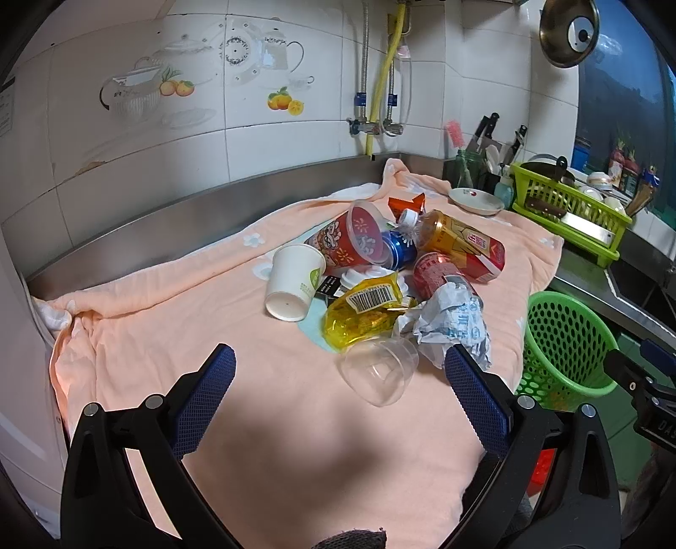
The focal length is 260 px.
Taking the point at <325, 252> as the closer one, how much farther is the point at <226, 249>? around 0.071 m
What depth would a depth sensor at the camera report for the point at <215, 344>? around 0.272 m
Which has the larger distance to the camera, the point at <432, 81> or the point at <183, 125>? the point at <432, 81>
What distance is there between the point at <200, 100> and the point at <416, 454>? around 0.568 m
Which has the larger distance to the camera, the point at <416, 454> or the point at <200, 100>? the point at <200, 100>
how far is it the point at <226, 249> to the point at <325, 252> around 0.192 m
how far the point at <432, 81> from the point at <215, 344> around 0.924 m
